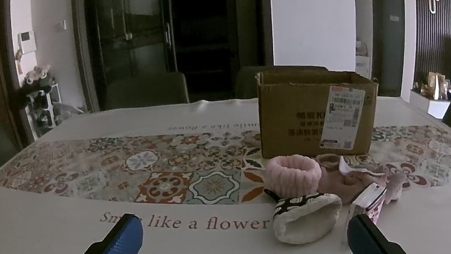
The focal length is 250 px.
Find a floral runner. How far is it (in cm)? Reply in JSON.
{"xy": [201, 168], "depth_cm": 48.6}
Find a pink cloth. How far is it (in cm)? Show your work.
Pixel: (291, 176)
Endpoints: (264, 178), (321, 174)
Size in the image = √((321 − 264)² + (178 − 174)²) = 57 px
Physical size ≈ 8.8 cm
Distance from the camera = focal length × physical size ÷ size in the image = 250 × 8.8 ÷ 57 = 38.6 cm
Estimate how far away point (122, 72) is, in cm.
181.7
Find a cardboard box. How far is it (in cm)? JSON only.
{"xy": [298, 119], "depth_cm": 45.9}
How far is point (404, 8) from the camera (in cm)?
223.1
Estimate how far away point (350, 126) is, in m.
0.460
